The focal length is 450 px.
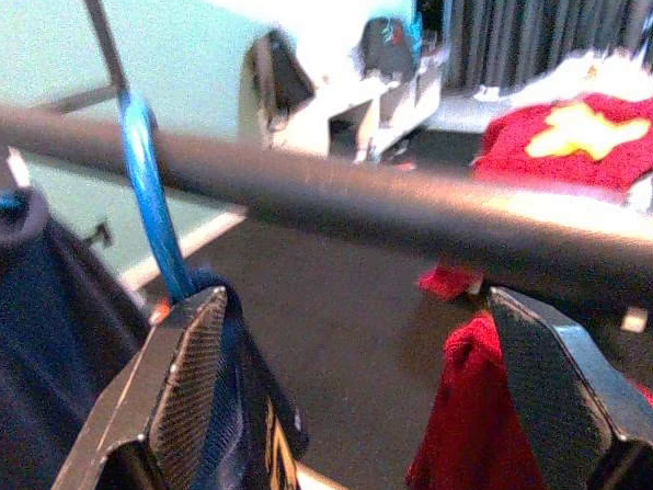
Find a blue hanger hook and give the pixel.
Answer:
(148, 193)

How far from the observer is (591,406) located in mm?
71

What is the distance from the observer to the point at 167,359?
0.260ft

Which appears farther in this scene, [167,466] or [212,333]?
[212,333]

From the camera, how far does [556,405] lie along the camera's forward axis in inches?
3.13

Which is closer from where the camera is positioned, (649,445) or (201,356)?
(649,445)

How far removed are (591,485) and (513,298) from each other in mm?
61

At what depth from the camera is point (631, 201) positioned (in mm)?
944

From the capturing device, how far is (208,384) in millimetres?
91

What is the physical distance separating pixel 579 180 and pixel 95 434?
1.166m

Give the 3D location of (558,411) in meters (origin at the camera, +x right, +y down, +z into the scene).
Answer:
(0.041, 0.030, 0.079)

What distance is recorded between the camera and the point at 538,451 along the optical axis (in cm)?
8.4

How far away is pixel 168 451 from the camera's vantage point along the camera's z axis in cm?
7.1

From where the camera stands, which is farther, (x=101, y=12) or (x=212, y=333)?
(x=101, y=12)

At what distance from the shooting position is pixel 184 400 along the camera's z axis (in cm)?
7.8

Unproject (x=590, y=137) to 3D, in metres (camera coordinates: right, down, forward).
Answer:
(0.667, -0.273, 1.116)

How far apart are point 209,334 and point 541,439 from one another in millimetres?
70

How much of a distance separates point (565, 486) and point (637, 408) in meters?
0.019
